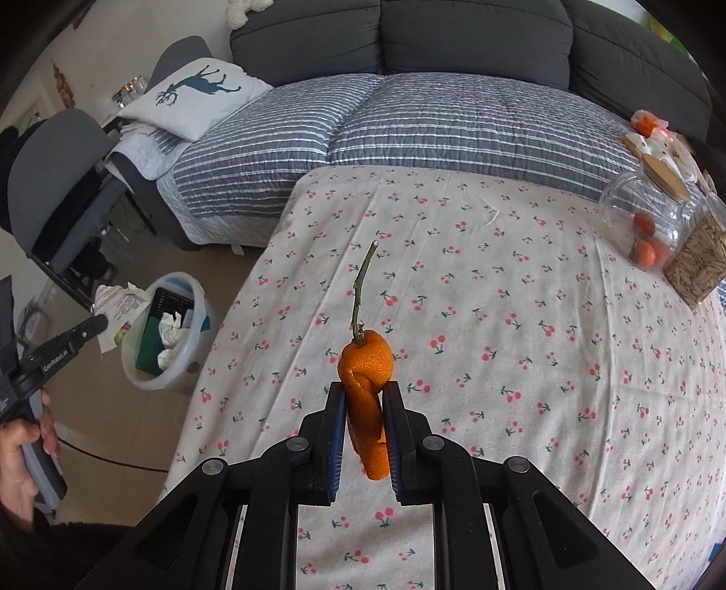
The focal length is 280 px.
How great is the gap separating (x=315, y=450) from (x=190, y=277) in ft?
1.25

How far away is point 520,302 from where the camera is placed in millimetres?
241

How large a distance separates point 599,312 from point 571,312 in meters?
0.04

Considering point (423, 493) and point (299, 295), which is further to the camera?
point (299, 295)

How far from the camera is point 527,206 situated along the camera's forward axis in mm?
295

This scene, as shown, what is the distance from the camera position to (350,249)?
1.004 ft

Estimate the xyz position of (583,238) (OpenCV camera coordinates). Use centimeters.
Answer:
(27.1, -10.1, 25.8)

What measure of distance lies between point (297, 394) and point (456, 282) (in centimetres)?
18.4

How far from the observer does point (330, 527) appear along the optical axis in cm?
17.5

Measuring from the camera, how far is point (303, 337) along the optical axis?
0.864ft

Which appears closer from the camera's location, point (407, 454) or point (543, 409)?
point (407, 454)

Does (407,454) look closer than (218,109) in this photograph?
Yes

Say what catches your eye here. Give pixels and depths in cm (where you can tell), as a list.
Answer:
- cherry-print tablecloth [498, 317]: 23.9 cm
- wrapper [119, 305]
- bin [199, 299]: 33.1 cm
- grey chair [59, 182]
- orange peel [367, 368]: 11.0 cm

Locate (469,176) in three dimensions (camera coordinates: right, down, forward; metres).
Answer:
(0.144, -0.198, 0.331)

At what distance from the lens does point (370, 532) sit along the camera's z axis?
16.9 centimetres

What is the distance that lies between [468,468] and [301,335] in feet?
0.73

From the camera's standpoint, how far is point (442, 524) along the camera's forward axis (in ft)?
0.16

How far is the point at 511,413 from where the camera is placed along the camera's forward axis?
19.7 cm
